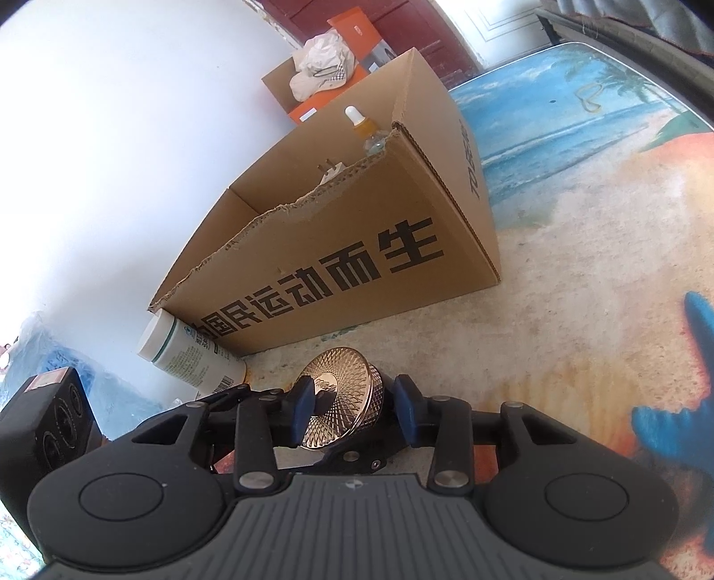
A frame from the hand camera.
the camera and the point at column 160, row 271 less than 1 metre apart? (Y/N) Y.
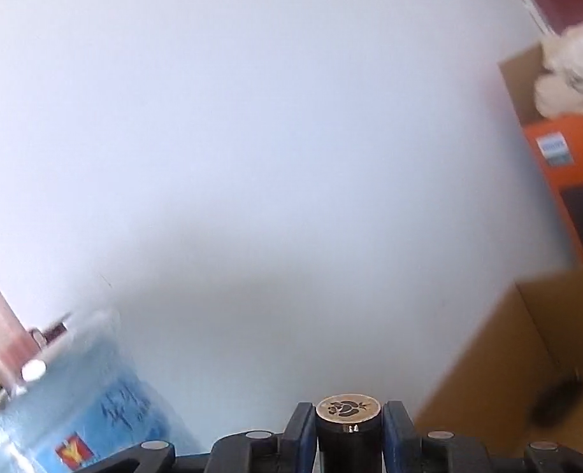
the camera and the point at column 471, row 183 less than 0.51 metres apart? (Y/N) N.
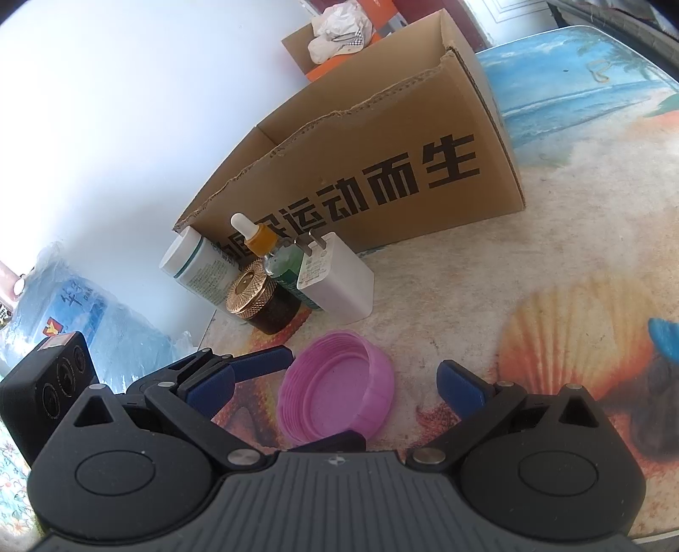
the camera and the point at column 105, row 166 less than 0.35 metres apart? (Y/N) N.
